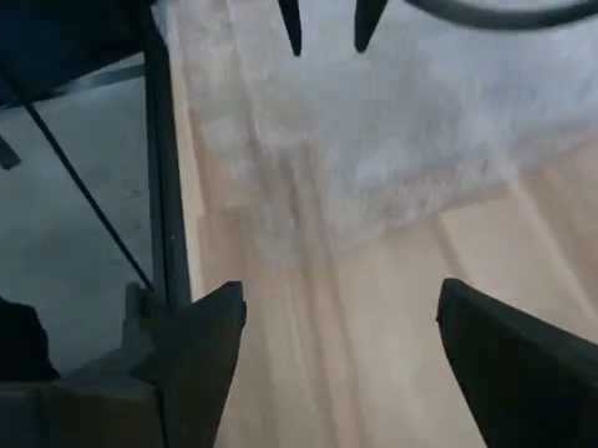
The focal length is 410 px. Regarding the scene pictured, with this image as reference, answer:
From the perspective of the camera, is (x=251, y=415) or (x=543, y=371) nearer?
(x=543, y=371)

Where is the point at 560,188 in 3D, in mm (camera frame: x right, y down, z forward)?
(144, -20, 221)

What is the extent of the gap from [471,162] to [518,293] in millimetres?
81

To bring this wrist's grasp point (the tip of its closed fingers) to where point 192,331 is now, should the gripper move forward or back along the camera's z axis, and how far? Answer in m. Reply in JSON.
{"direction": "back", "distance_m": 0.036}

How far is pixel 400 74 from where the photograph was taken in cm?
28.0

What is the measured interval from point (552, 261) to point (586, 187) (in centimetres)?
5.3

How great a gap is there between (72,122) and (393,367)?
158.4 centimetres

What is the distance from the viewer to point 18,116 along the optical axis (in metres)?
1.512

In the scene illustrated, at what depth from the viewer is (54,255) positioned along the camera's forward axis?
3.873 ft

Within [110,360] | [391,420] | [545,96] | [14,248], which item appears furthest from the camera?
[14,248]

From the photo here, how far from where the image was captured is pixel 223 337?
87 millimetres

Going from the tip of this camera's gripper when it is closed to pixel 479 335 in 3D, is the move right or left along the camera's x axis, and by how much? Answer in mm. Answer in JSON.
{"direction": "right", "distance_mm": 27}

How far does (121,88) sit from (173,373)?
65.54 inches

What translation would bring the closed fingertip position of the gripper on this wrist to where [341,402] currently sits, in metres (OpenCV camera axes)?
(0.009, 0.061, 0.071)

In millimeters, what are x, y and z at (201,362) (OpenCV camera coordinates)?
(-18, 25, 74)

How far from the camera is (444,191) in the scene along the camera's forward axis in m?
0.229

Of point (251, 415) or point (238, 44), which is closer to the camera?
point (251, 415)

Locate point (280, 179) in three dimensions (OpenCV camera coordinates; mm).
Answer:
(-11, -27, 246)

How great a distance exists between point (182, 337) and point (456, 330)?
6.2 centimetres

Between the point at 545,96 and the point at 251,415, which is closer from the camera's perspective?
the point at 251,415

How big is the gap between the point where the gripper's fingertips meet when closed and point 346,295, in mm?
98

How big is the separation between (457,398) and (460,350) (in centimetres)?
10.0

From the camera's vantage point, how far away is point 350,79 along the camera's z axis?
0.283 metres

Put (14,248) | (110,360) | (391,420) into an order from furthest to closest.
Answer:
(14,248), (391,420), (110,360)

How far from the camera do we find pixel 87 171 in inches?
51.86

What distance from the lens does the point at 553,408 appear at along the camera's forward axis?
0.211ft

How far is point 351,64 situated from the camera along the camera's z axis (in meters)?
0.291
